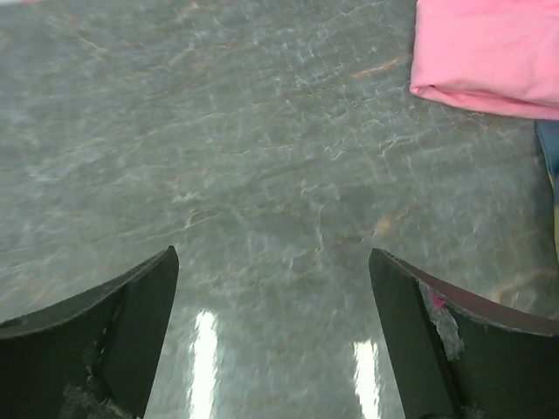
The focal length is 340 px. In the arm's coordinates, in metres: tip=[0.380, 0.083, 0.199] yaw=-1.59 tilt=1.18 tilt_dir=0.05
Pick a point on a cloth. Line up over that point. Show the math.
Cloth: pixel (546, 128)
Going straight down, the gripper lands at: (307, 291)
Offset right in the picture ≈ 0.231 m
Offset up in the picture ≈ 0.143 m
Picture right, in the arm's axes = (cos(yaw), sin(yaw)) = (cos(-1.59), sin(-1.59)) = (-0.019, -1.000)
Picture up, in the arm's axes = (-sin(yaw), cos(yaw)) = (1.000, -0.019)
Move = offset right * picture right + offset up * picture up = 0.231 * (-0.019, -1.000) + 0.143 * (1.000, -0.019) = (0.139, -0.234) m
New position = tip + move = (0.380, 0.083) + (0.139, -0.234) = (0.519, -0.151) m
Distance to move = sqrt(0.139^2 + (-0.234)^2) = 0.272 m
Already lined up (within 0.02 m)? 0.272 >= 0.02, so no
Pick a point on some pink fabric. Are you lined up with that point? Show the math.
Pink fabric: pixel (486, 54)
Going straight down, the gripper lands at: (307, 291)
Offset right in the picture ≈ 0.178 m
Offset up in the picture ≈ 0.207 m
Picture right, in the arm's axes = (cos(yaw), sin(yaw)) = (cos(-1.59), sin(-1.59)) = (-0.019, -1.000)
Picture up, in the arm's axes = (-sin(yaw), cos(yaw)) = (1.000, -0.019)
Move = offset right * picture right + offset up * picture up = 0.178 * (-0.019, -1.000) + 0.207 * (1.000, -0.019) = (0.204, -0.182) m
New position = tip + move = (0.380, 0.083) + (0.204, -0.182) = (0.584, -0.099) m
Distance to move = sqrt(0.204^2 + (-0.182)^2) = 0.273 m
Lined up (within 0.02 m)? 0.273 >= 0.02, so no
